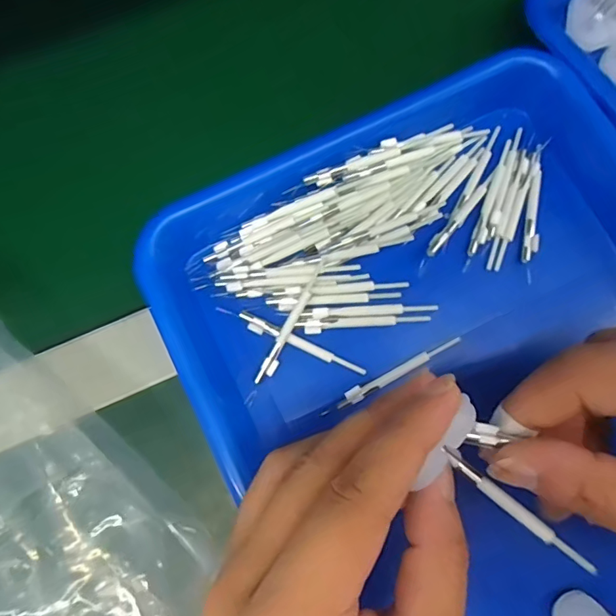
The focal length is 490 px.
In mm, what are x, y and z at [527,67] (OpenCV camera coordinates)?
(118, -129, 265)

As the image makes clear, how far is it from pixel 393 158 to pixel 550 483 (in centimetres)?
17.0

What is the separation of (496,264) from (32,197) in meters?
0.70

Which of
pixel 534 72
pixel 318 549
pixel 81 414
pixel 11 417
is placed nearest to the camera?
pixel 318 549

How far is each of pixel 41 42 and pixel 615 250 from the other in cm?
78.2

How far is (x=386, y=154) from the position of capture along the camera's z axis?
0.26 meters

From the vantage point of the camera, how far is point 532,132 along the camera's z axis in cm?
27.8

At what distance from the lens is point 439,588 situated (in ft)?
0.50

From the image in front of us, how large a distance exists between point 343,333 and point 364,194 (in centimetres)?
7.3

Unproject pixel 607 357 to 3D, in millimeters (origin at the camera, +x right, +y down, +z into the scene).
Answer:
(94, 16, 155)

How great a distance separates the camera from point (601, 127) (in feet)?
0.84

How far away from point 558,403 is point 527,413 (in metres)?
0.01

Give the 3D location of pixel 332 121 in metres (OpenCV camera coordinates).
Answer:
(0.041, -0.311, 0.823)

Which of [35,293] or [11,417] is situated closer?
[11,417]

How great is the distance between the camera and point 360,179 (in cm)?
25.6

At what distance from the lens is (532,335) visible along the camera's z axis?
25.6 cm

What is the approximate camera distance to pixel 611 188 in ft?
0.85

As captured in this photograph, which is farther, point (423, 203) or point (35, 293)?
point (35, 293)

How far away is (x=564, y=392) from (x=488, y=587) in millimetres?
142

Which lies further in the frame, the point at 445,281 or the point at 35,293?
the point at 35,293

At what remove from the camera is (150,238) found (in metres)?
0.24

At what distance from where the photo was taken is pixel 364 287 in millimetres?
257

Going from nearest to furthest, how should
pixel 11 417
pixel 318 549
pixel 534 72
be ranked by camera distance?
pixel 318 549 → pixel 11 417 → pixel 534 72
